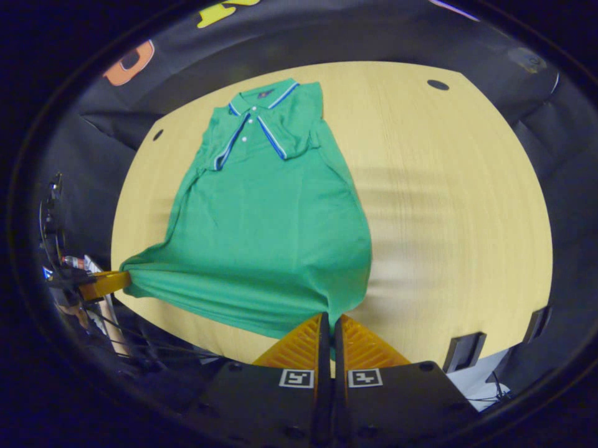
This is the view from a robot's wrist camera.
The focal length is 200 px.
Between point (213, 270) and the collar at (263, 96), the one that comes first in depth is point (213, 270).
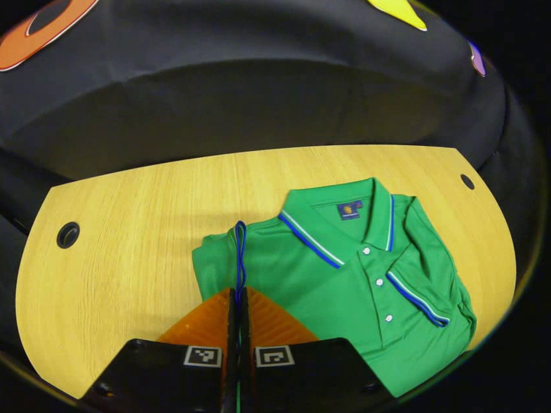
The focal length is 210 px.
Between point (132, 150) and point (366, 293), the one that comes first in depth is point (366, 293).
